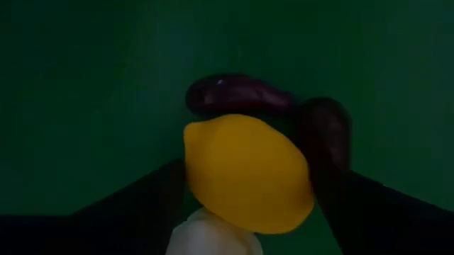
the yellow citrus fruit_width (inches):
2.0
distance from camera to the yellow citrus fruit (inches):
3.5
